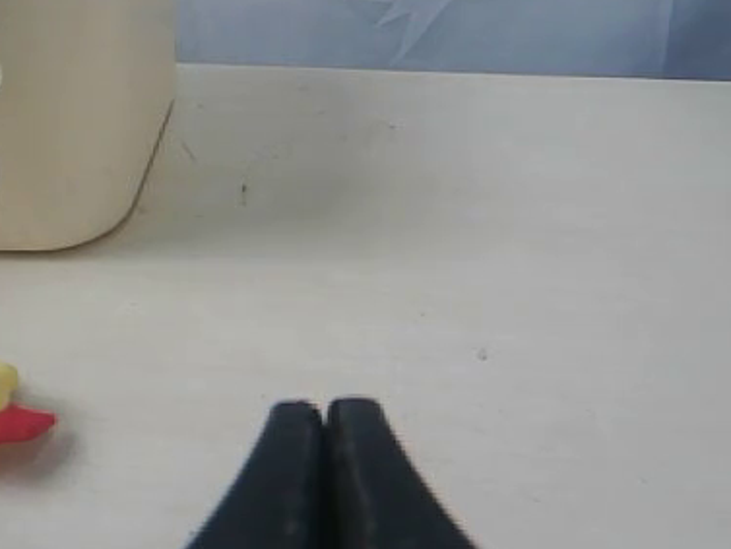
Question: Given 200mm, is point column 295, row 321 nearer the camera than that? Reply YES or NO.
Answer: NO.

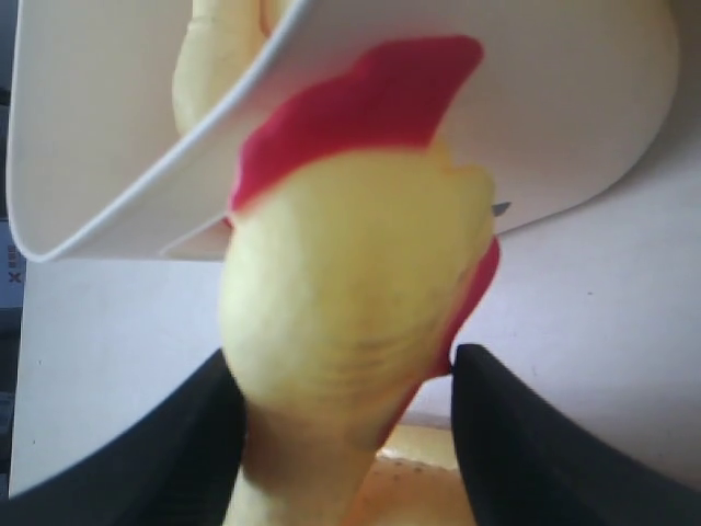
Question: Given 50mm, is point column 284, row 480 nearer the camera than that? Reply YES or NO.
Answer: NO.

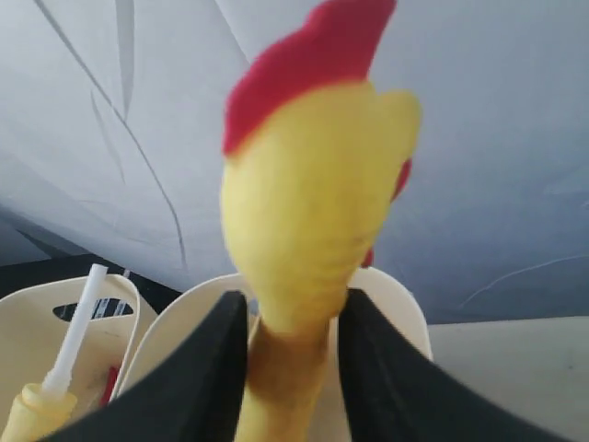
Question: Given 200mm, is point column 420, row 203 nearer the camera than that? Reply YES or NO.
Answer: NO.

